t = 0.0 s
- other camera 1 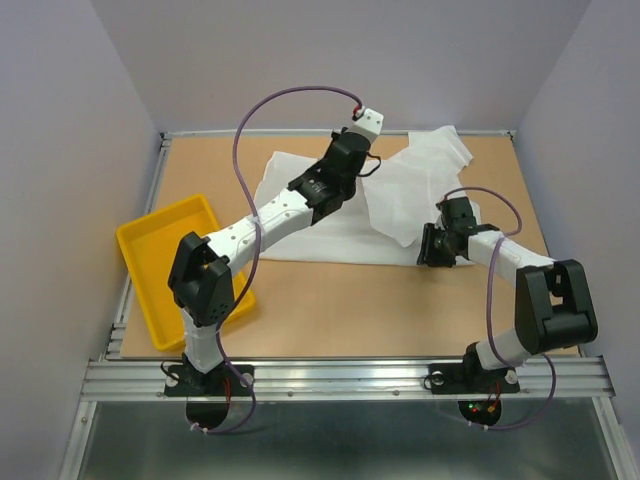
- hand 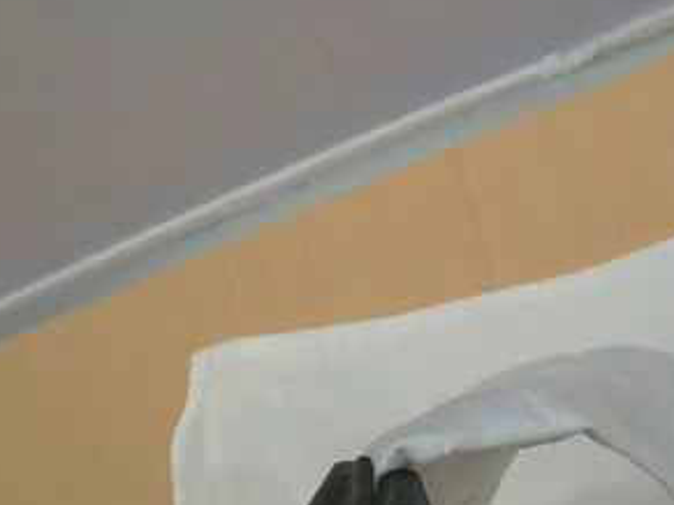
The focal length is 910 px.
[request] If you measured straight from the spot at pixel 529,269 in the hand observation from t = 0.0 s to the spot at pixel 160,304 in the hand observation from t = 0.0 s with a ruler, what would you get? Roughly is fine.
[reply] Approximately 23 cm.
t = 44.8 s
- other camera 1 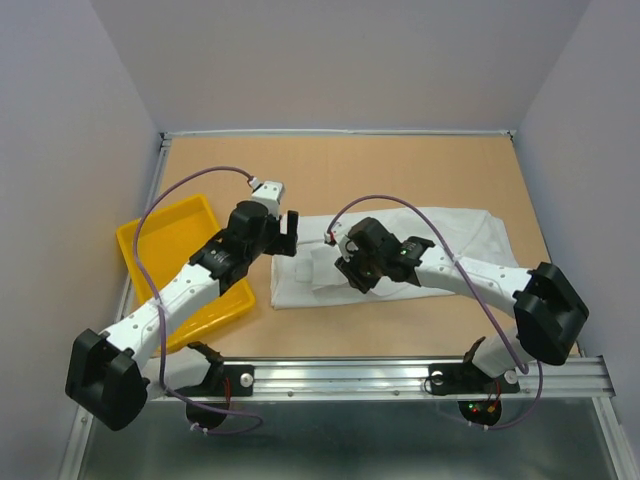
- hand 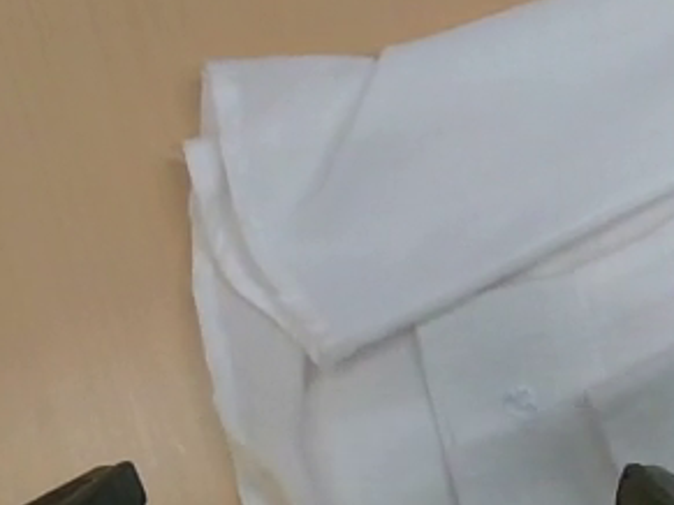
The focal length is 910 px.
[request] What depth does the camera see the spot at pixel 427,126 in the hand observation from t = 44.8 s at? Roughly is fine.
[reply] Approximately 31 cm.
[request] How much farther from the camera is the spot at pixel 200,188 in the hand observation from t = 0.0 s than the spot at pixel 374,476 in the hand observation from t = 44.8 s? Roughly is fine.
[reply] 29 cm.
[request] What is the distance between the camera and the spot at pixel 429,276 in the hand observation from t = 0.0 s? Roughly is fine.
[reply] Approximately 48 cm.
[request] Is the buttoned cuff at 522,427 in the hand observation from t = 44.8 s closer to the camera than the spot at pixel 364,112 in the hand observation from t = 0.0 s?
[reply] Yes.
